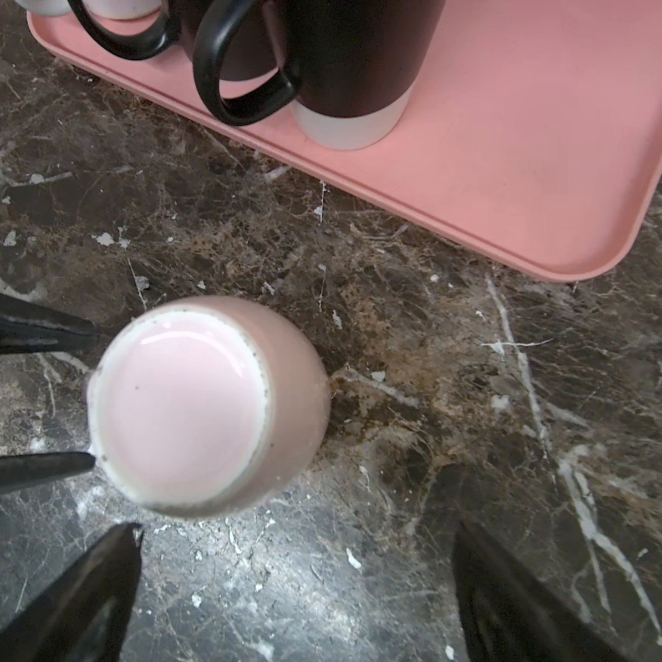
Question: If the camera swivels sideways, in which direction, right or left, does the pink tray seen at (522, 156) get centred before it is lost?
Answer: right

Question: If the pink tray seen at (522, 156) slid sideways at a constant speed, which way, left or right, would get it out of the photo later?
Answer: left

